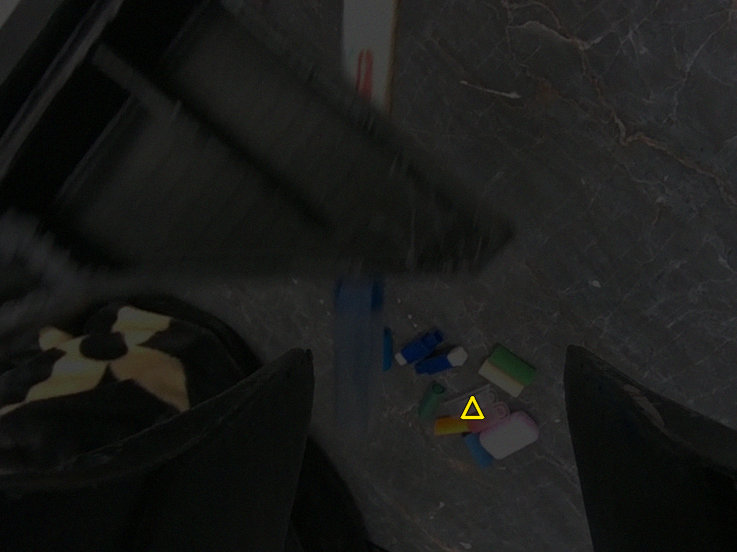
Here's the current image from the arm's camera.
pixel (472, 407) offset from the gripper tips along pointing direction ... 91 mm.
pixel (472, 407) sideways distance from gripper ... Right: 23 mm.
